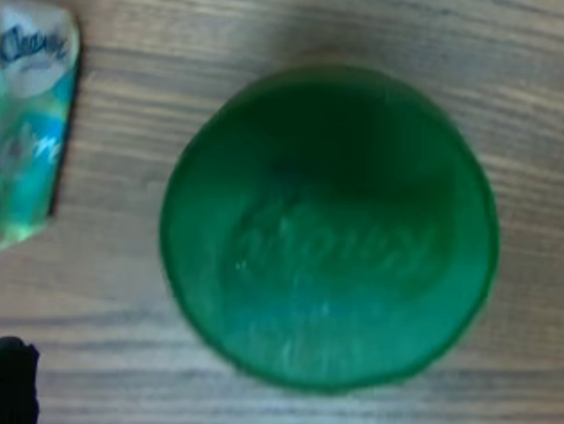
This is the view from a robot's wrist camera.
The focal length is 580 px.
Question: Planning a pinch grasp on the green-lidded jar located at (331, 230): how wide is it? I need it in centimeters. Number only.
Answer: 6.5

